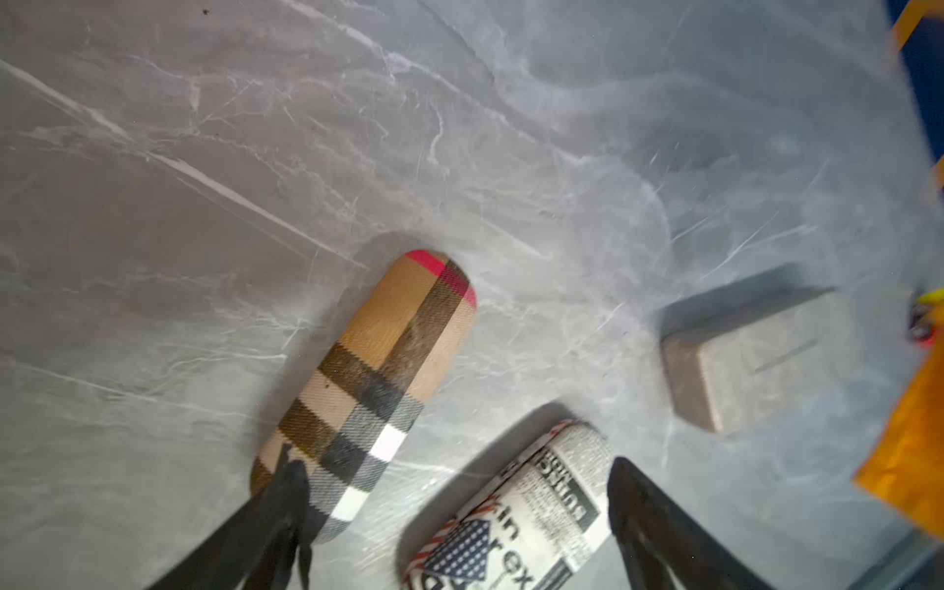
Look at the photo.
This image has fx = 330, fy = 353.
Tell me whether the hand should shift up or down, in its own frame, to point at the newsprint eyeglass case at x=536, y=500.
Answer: down
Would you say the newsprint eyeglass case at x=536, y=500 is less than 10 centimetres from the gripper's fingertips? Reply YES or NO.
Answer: NO
